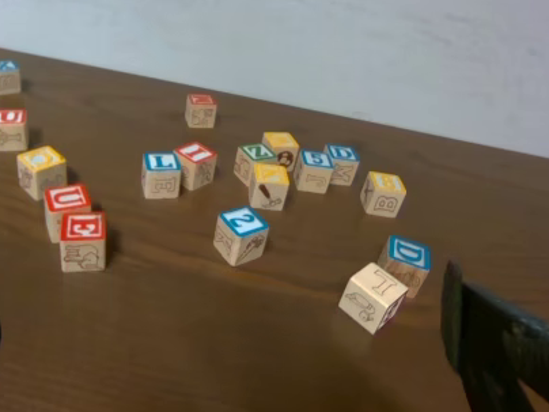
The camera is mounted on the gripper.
The cube seen at <41, 165> is on the left or the right of the end effector? Reply in plain English.
Left, as far as I can tell.
Relative to my gripper, is the pale block seen at <382, 192> on the left or the right? Reply in plain English.
The answer is right.
How far is it, along the gripper's heading, from the fingertips to the pale block seen at <382, 192>? (Unit: m) Reply in plain English.
The pale block seen at <382, 192>: 0.294 m.
